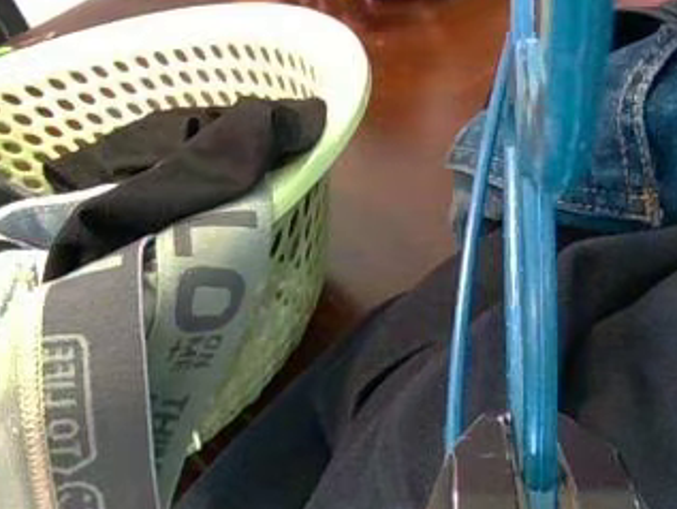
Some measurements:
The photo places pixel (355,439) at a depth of 9 in.
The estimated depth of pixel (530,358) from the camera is 3 in.
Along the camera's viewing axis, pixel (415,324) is 11 in out.
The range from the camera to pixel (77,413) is 9 in.
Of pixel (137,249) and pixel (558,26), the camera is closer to pixel (558,26).
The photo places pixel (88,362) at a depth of 9 in.
